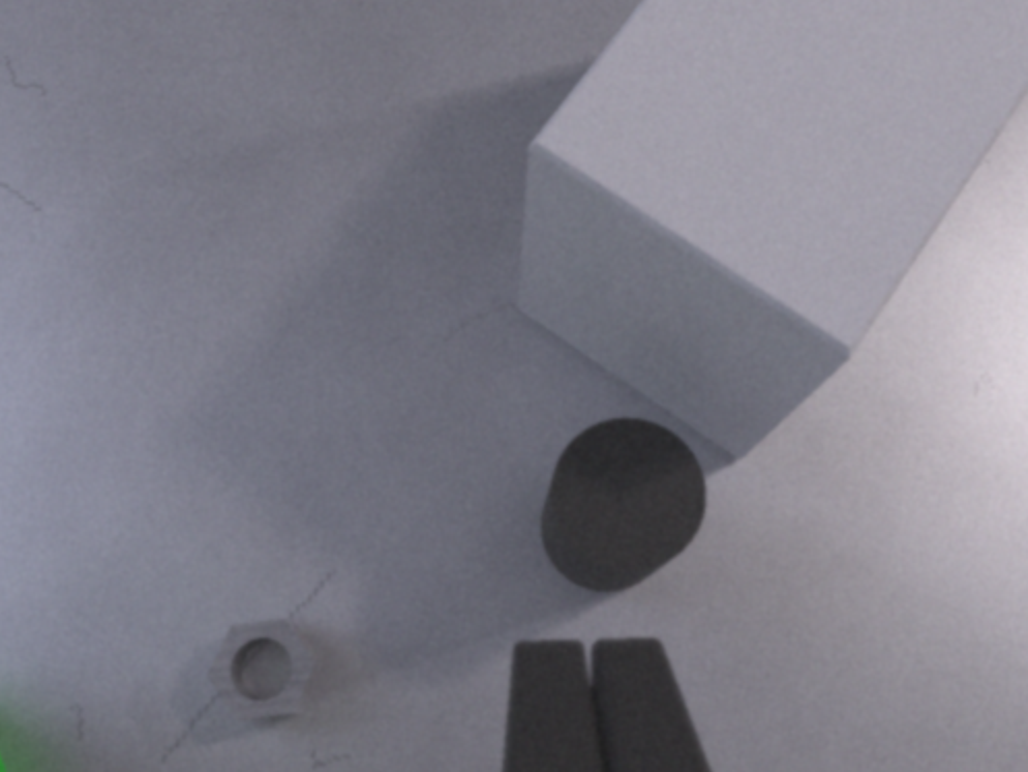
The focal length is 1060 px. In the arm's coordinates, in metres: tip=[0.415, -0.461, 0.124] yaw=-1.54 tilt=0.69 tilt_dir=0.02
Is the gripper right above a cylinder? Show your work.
Cylinder: at (621, 503)
Where the gripper would land, going straight down: (549, 686)
Offset right in the image: about 0.010 m
Offset up in the image: about 0.027 m
Image right, in the arm's axes = (cos(yaw), sin(yaw)) = (cos(-1.54), sin(-1.54)) = (0.031, -1.000)
Image up, in the arm's axes = (-sin(yaw), cos(yaw)) = (1.000, 0.031)
Move = offset right * image right + offset up * image up = 0.010 * (0.031, -1.000) + 0.027 * (1.000, 0.031) = (0.027, -0.009) m
New position = tip + move = (0.415, -0.461) + (0.027, -0.009) = (0.442, -0.470) m
Distance to move = sqrt(0.027^2 + (-0.009)^2) = 0.028 m
Lined up (within 0.02 m)? 0.028 >= 0.02, so no
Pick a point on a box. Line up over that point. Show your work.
Box: at (774, 164)
Where the gripper would land, going straight down: (549, 686)
Offset right in the image: about 0.029 m
Offset up in the image: about 0.067 m
Image right, in the arm's axes = (cos(yaw), sin(yaw)) = (cos(-1.54), sin(-1.54)) = (0.031, -1.000)
Image up, in the arm's axes = (-sin(yaw), cos(yaw)) = (1.000, 0.031)
Move = offset right * image right + offset up * image up = 0.029 * (0.031, -1.000) + 0.067 * (1.000, 0.031) = (0.068, -0.027) m
New position = tip + move = (0.415, -0.461) + (0.068, -0.027) = (0.483, -0.488) m
Distance to move = sqrt(0.068^2 + (-0.027)^2) = 0.073 m
Already lined up (within 0.02 m)? 0.073 >= 0.02, so no
